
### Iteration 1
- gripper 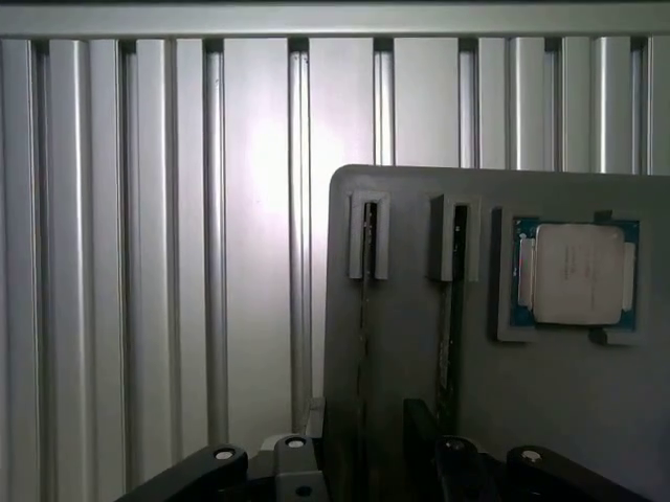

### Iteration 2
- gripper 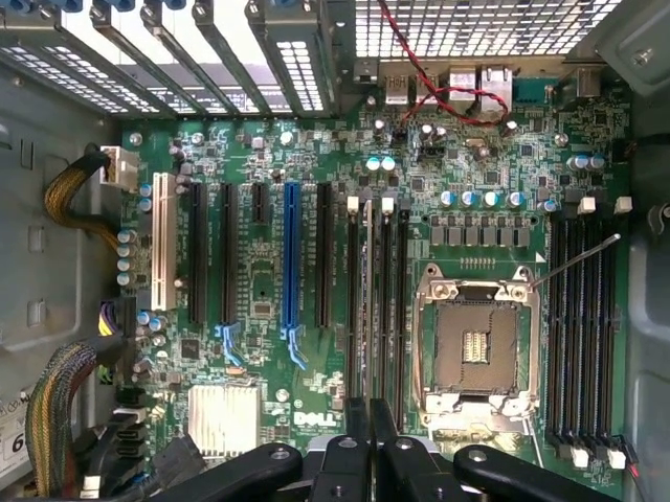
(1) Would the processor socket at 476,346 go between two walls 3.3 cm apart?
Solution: No
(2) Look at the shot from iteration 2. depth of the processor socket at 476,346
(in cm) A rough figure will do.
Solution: 26 cm
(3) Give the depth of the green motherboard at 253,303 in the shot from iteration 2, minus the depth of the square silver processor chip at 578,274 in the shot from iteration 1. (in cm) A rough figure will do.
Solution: 10 cm
